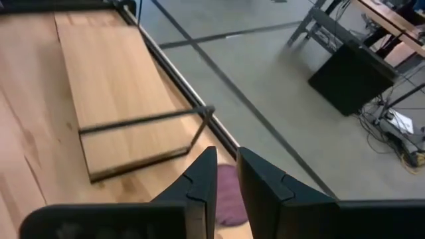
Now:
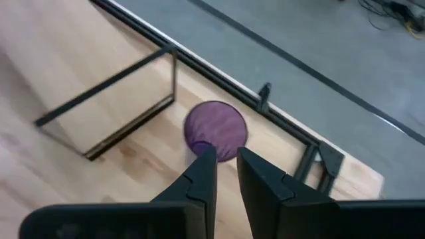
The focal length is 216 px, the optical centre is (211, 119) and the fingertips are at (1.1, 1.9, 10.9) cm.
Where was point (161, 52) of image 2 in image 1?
[193, 110]
